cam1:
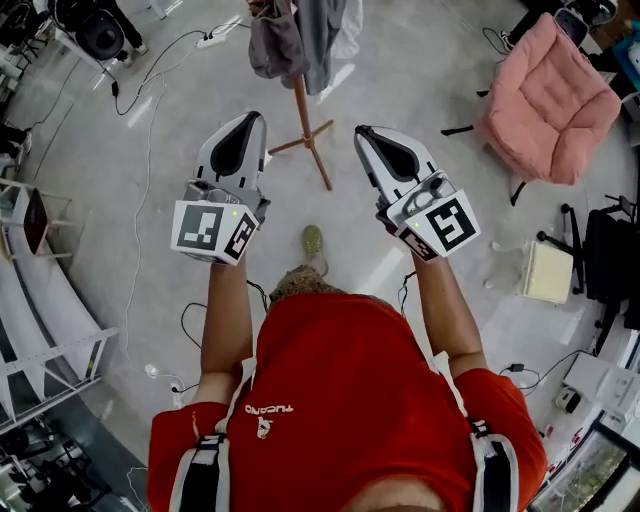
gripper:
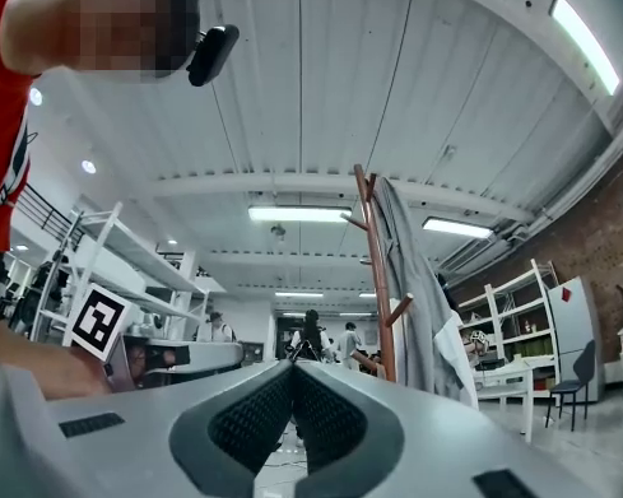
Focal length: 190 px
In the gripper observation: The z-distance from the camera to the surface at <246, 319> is 4.7 m.
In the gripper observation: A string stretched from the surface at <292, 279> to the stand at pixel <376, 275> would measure 4.1 m.
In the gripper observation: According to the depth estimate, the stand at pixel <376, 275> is 0.5 m from the camera.
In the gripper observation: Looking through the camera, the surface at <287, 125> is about 1.6 m away.
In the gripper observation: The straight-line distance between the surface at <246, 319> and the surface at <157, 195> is 3.8 m.
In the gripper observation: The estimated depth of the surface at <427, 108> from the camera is 1.4 m.
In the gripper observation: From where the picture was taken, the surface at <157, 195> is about 2.0 m away.
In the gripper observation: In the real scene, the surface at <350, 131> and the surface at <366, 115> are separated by 0.2 m, point to point.
